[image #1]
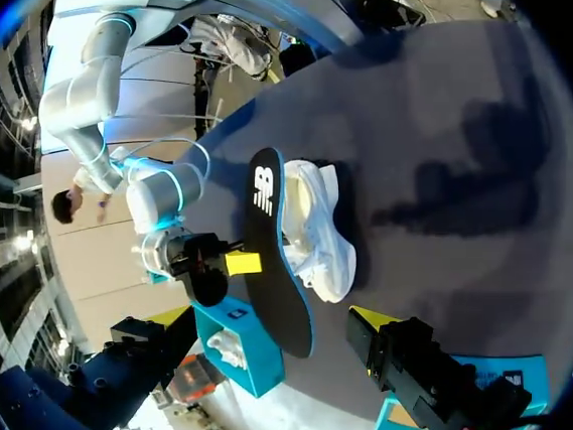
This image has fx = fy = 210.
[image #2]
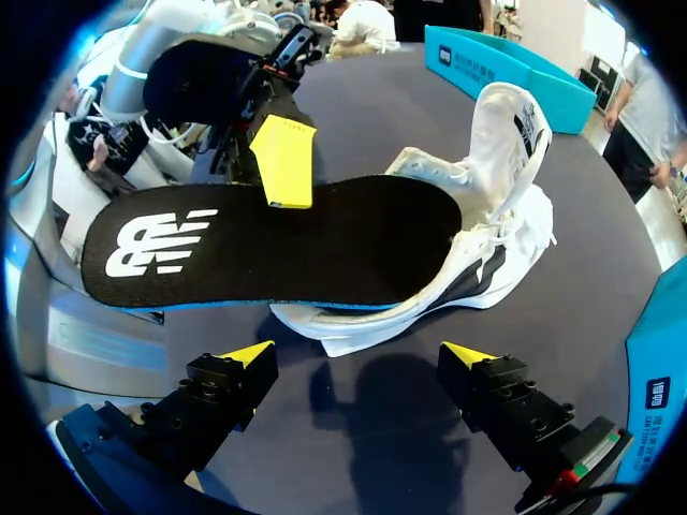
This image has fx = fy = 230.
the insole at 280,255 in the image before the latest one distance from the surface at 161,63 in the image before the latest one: 283 cm
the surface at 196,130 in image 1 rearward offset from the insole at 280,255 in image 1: 205 cm
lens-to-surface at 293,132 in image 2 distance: 8 cm
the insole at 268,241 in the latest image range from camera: 9 cm
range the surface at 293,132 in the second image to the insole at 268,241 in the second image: 5 cm
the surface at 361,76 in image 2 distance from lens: 44 cm
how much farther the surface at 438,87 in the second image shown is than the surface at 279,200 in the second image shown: 29 cm
